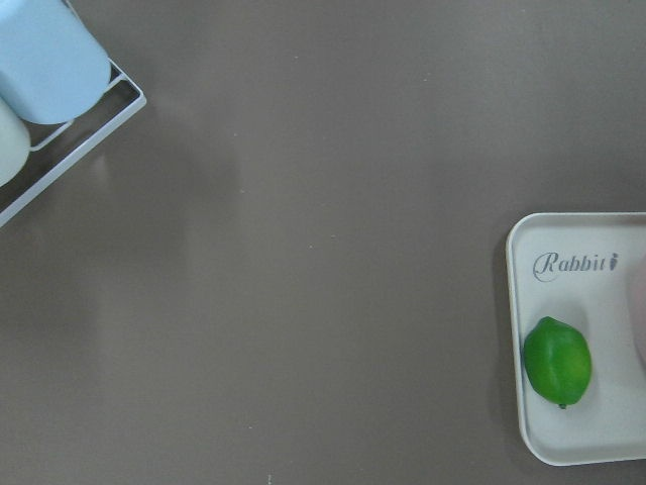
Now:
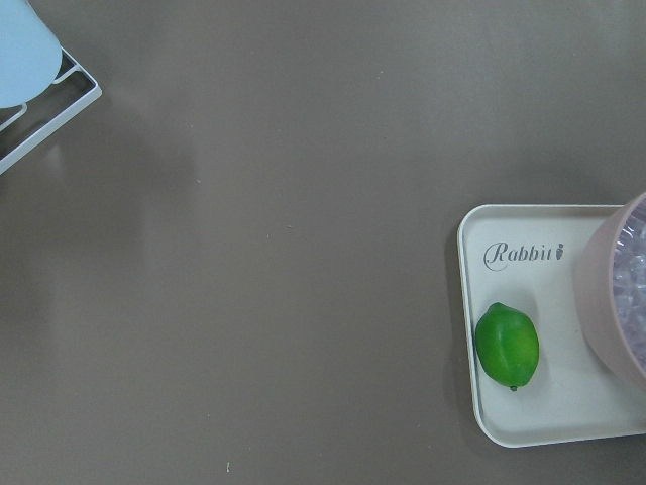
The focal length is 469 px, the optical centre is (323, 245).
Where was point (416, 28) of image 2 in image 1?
[464, 27]
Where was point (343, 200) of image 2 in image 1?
[387, 209]
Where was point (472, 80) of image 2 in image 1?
[524, 80]
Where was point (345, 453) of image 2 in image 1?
[387, 466]
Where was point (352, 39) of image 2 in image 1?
[398, 40]
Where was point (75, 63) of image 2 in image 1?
[120, 72]
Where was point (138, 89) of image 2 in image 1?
[182, 97]
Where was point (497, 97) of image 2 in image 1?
[549, 98]
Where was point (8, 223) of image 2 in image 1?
[58, 233]
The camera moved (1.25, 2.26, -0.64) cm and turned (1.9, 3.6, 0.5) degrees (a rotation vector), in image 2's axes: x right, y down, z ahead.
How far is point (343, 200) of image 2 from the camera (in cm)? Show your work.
Match in image 1: (387, 209)
Lens distortion: small
With the camera's turn undone = (387, 209) rotated by (-1.9, -3.6, -0.5) degrees = (357, 224)
Disparity in y = 224 - 200 = 24 px
Pixels from centre = 224 - 245 = -21 px
Depth = (focal length * move down - pixels from centre * move ahead) / disparity = (469 * 2.26 - (-21) * (-0.64)) / 24 = (1059.94 - 13.44) / 24 = 1046.5 / 24 = 43.6 cm
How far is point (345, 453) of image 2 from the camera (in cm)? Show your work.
Match in image 1: (387, 466)
Lens distortion: small
With the camera's turn undone = (387, 466) rotated by (-1.9, -3.6, -0.5) degrees = (360, 483)
Disparity in y = 483 - 453 = 30 px
Pixels from centre = 483 - 245 = 238 px
Depth = (focal length * move down - pixels from centre * move ahead) / disparity = (469 * 2.26 - 238 * (-0.64)) / 30 = (1059.94 - (-152.32)) / 30 = 1212.26 / 30 = 40.4 cm
